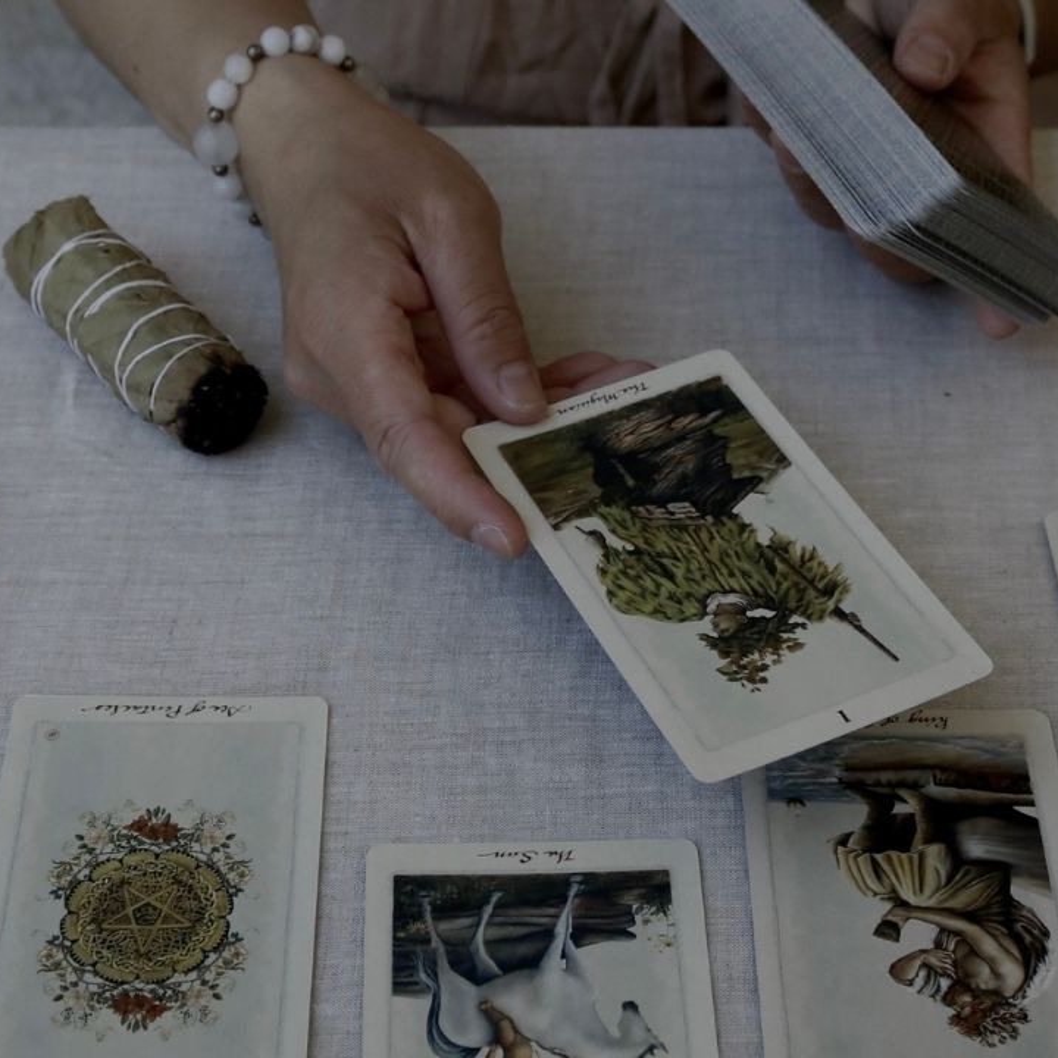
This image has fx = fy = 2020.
the beaded bracelet at (227, 96) depth from viewpoint (cm): 56.6
